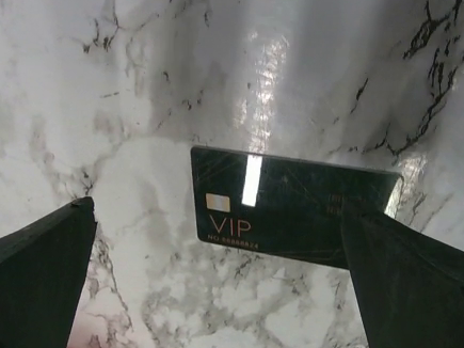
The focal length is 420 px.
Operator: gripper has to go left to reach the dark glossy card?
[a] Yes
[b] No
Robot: b
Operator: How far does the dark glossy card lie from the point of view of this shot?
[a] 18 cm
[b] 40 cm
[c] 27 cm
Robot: a
